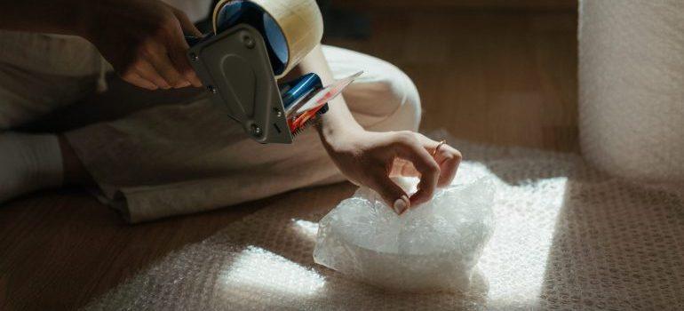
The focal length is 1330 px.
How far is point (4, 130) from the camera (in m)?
1.576
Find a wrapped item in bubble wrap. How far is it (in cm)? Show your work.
Position in the image: (409, 238)
Opposite edges: (314, 251), (493, 226)
Size in pixels = sqrt((493 - 314)**2 + (251 - 226)**2) = 181 px
Physical size ~ 18.0 cm
Depth = focal length * physical size / size in pixels = 1330 * 18.0 / 181 = 132.3 cm
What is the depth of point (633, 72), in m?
1.516
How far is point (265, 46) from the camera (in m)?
1.148
